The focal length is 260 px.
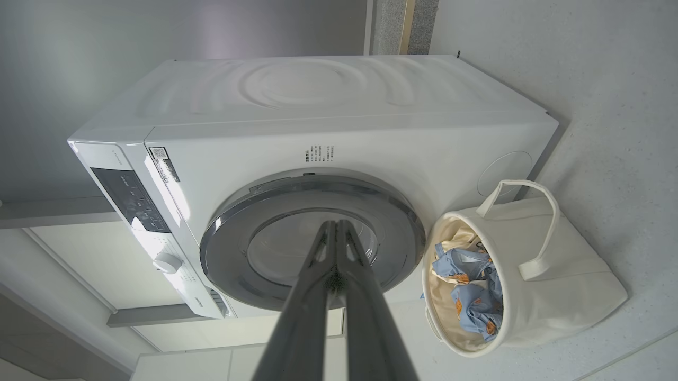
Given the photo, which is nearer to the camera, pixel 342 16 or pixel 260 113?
pixel 260 113

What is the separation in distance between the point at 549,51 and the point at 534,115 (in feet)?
0.498

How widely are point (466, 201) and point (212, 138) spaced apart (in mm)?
501

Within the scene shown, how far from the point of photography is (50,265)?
1.503m

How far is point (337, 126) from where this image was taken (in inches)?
16.61

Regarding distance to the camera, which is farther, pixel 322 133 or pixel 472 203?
pixel 472 203

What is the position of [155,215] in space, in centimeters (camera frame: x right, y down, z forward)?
(-32.6, 4.9, 46.3)

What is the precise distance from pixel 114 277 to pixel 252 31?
5.746 feet

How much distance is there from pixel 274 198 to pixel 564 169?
540mm

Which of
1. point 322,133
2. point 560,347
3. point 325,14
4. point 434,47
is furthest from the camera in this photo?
point 325,14

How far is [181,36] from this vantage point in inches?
41.59

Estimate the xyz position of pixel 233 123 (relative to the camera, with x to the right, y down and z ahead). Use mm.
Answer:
(-168, -105, 421)

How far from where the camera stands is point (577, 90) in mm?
442

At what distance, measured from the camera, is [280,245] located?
574mm

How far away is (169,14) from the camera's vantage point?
100.7 cm

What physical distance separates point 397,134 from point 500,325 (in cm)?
34.9

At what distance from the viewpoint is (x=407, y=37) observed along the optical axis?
89.6 cm

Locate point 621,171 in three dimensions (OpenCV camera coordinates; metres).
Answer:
(0.441, -0.026, 0.381)

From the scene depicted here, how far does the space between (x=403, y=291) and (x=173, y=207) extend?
649mm

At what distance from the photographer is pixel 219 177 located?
435mm

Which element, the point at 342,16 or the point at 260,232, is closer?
the point at 260,232

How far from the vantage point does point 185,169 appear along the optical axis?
0.410 meters

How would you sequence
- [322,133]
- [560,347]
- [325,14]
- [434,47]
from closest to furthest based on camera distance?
[322,133] < [560,347] < [434,47] < [325,14]
